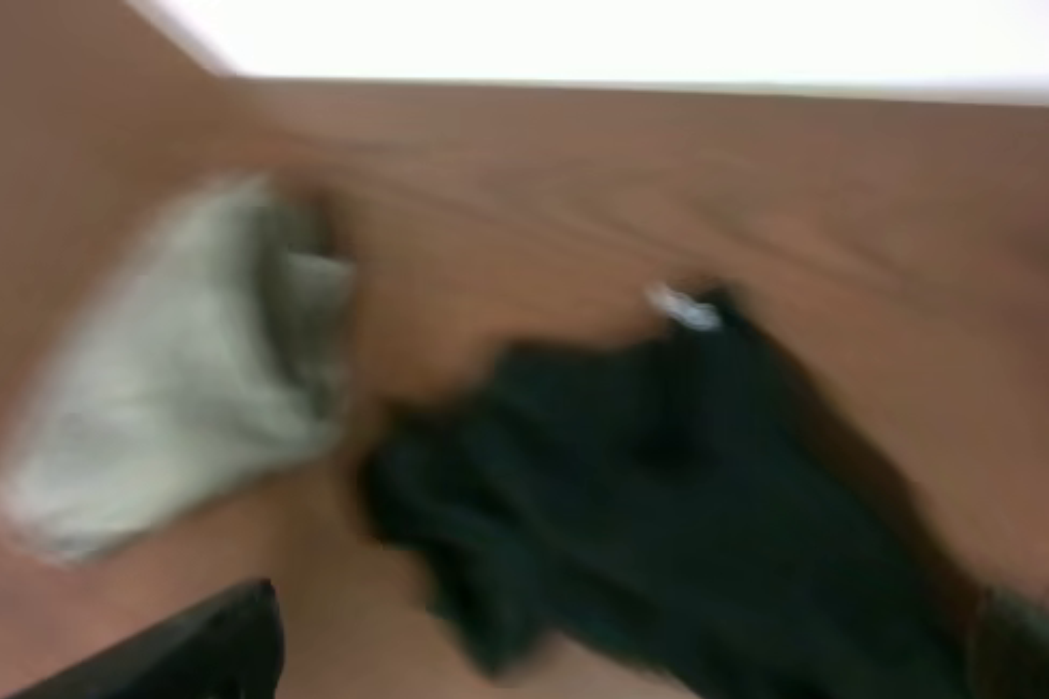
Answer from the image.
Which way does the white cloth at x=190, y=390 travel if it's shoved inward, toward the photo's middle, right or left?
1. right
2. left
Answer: 1
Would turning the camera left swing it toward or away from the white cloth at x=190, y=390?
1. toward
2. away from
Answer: 1
